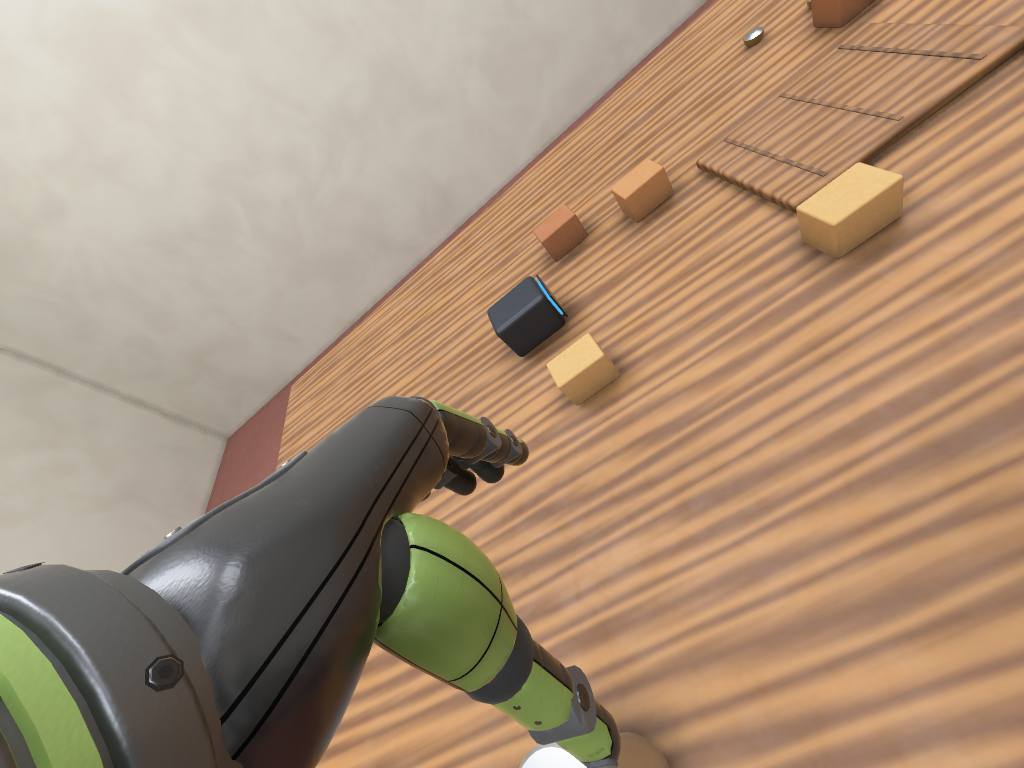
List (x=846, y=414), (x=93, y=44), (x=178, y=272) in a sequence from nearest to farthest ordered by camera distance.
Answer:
(x=846, y=414) < (x=93, y=44) < (x=178, y=272)

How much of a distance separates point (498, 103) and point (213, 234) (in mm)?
2013

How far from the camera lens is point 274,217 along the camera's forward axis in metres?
2.724

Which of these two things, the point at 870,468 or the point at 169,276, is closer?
the point at 870,468

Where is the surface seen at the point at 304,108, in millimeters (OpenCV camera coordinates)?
(-1196, -1588, 2406)

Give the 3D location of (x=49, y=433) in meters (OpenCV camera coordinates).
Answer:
(-3.015, 0.323, 2.721)

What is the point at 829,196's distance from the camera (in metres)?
0.413

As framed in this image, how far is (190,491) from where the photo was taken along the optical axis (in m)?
3.215

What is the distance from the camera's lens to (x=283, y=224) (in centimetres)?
276.5

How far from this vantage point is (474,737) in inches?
15.86

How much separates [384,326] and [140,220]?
2631 mm

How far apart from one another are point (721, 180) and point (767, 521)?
1.543 feet

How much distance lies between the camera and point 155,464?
123.24 inches

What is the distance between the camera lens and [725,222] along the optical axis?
1.777 feet

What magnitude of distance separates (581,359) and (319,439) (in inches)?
26.25

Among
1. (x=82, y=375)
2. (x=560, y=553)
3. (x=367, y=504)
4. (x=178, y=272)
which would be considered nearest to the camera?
(x=367, y=504)

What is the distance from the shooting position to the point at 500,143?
9.167 ft

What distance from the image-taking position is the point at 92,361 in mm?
3011

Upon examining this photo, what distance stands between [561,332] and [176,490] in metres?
3.720

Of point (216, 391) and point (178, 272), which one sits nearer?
point (178, 272)

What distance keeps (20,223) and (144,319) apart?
0.747 m

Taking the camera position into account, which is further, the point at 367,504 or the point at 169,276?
the point at 169,276

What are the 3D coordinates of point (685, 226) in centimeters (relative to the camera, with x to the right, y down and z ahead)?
(24.1, -21.9, 58.1)
